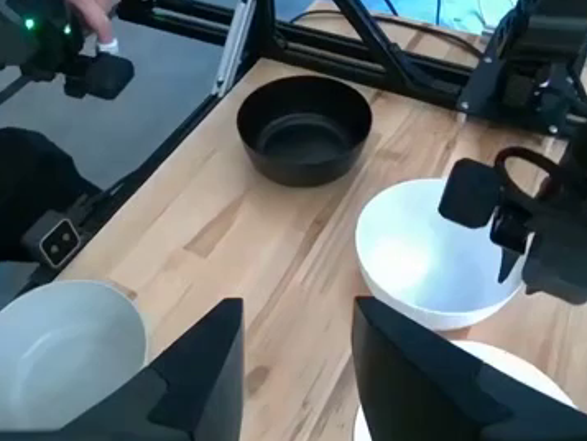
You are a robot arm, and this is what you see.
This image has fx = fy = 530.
Q1. What's the distance to the point at (392, 111) from the camera position?
a) 0.385 m b) 0.720 m
A1. b

Q2. Roughly how much farther back than the point at (586, 178) is the point at (91, 366)?
a) 0.024 m b) 0.046 m c) 0.089 m d) 0.013 m
A2. c

Q3. What depth would a depth sensor at the camera report for the point at (33, 94)?
a) 1.000 m b) 3.069 m c) 2.112 m d) 1.453 m
A3. c

Q4. Distance from the point at (33, 94) to the point at (328, 324)?
a) 4.375 m b) 2.034 m c) 0.440 m d) 0.946 m
A4. b

Q5. Which is closer to where the photo was taken from, the point at (380, 326) or the point at (449, 265)?
a) the point at (380, 326) b) the point at (449, 265)
A5. a

Q6. What's the distance between the point at (91, 366) and the point at (586, 178)?
a) 0.441 m b) 0.231 m c) 0.121 m d) 0.064 m
A6. a

